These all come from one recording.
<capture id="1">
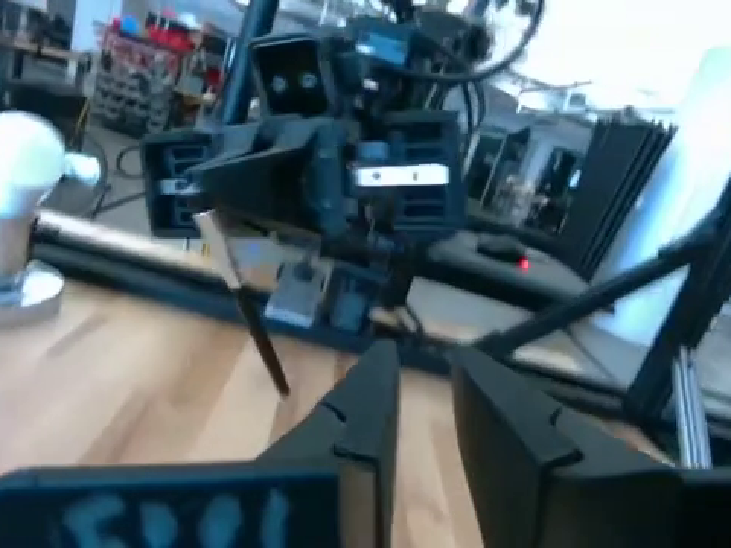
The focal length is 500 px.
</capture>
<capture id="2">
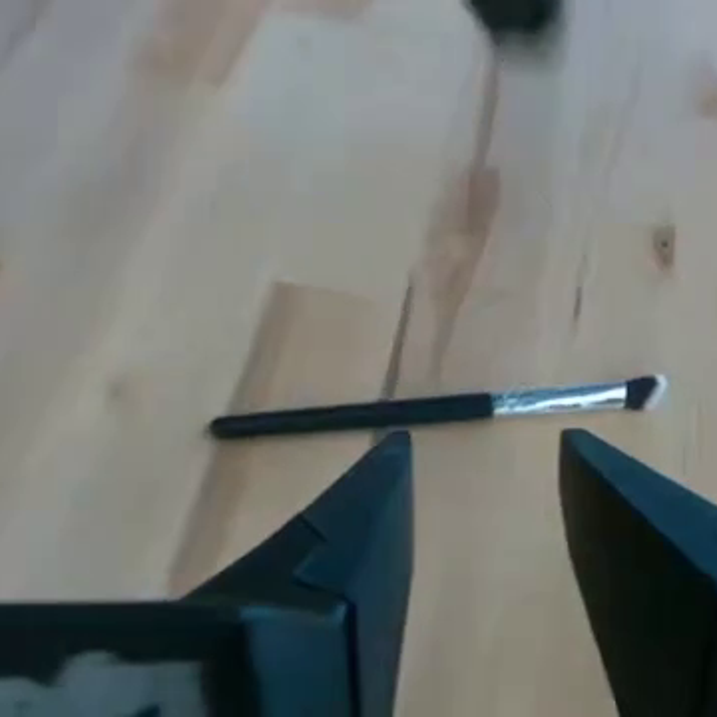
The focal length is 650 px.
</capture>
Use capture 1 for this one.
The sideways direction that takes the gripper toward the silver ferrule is left.
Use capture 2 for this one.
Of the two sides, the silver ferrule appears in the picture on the right.
